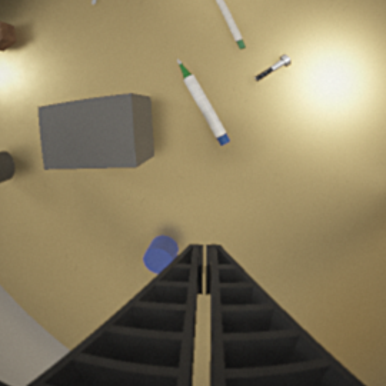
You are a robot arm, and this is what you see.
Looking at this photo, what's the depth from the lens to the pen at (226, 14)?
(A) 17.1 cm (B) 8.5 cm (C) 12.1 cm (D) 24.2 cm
D
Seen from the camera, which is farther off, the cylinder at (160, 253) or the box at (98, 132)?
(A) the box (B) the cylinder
B
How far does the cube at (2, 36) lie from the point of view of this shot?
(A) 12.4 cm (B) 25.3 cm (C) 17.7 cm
B
